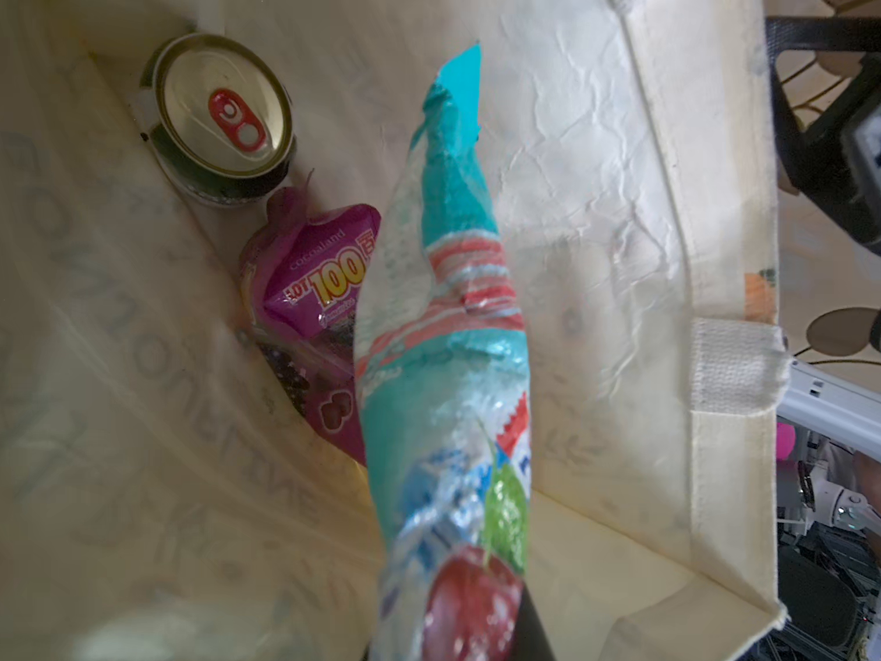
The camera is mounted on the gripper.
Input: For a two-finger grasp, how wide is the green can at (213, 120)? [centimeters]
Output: 6.4 centimeters.
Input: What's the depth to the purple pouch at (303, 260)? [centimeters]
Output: 19.2 centimeters.
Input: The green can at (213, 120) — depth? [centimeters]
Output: 17.3 centimeters.
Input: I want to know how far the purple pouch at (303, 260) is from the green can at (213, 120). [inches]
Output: 2.6 inches.
